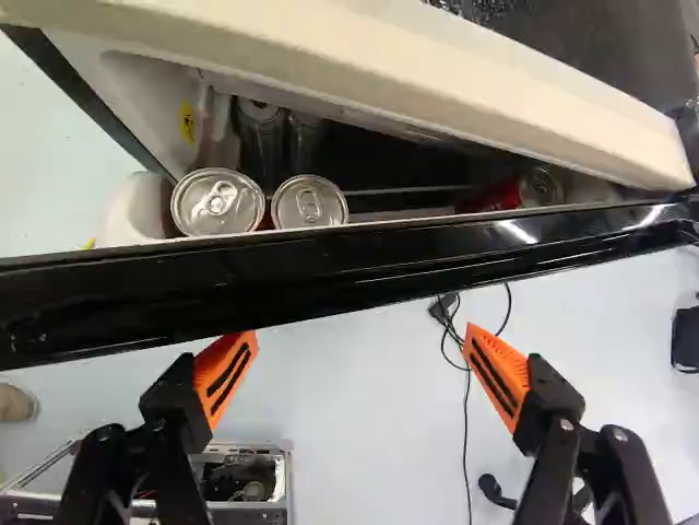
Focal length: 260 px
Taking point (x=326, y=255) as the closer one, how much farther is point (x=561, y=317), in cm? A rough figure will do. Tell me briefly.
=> About 106 cm further away.
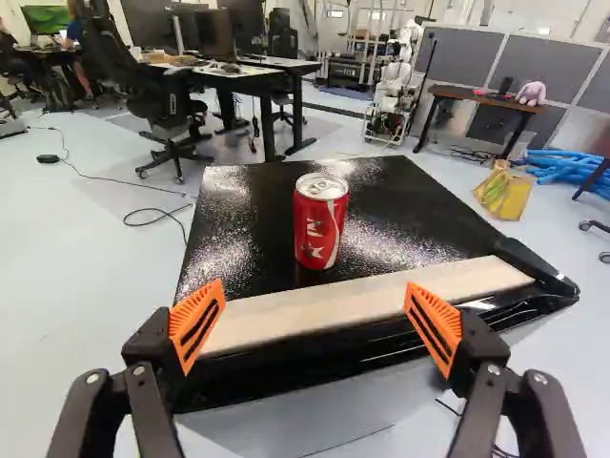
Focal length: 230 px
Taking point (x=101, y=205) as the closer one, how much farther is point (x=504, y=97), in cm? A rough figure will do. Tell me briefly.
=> About 71 cm further away.
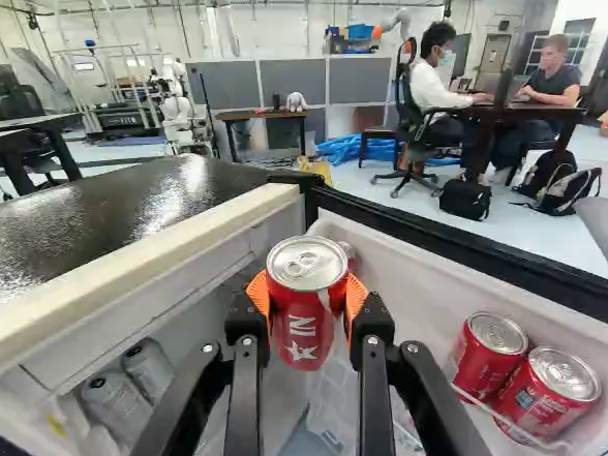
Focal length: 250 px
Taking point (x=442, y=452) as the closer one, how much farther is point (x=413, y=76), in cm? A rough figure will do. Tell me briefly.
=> About 193 cm further away.
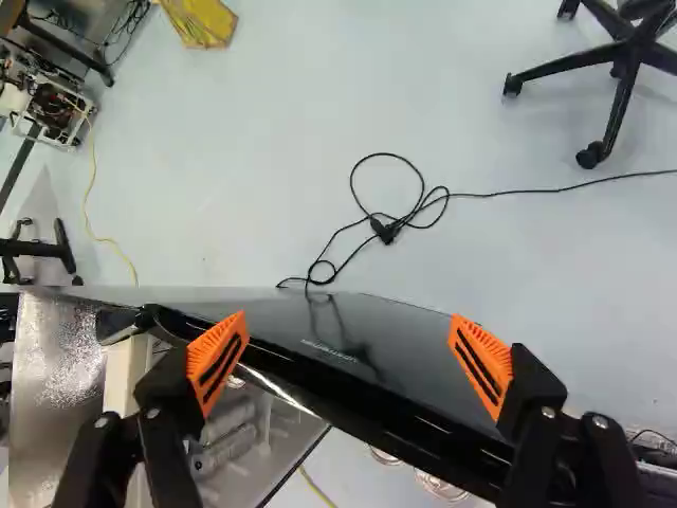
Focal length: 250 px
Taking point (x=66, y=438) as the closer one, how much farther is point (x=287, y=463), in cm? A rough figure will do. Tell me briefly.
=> About 30 cm further away.
